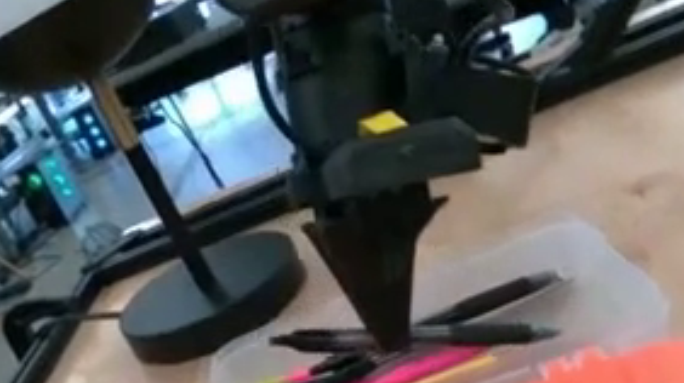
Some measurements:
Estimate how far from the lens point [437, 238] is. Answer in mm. Depth: 585mm.
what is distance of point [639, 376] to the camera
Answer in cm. 32.4cm from the camera.
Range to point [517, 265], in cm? 45.7cm from the camera.
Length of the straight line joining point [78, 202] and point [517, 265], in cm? That's roughly 446.5cm.
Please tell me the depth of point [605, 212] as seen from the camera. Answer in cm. It's roughly 52.6cm from the lens.
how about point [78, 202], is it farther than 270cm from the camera Yep
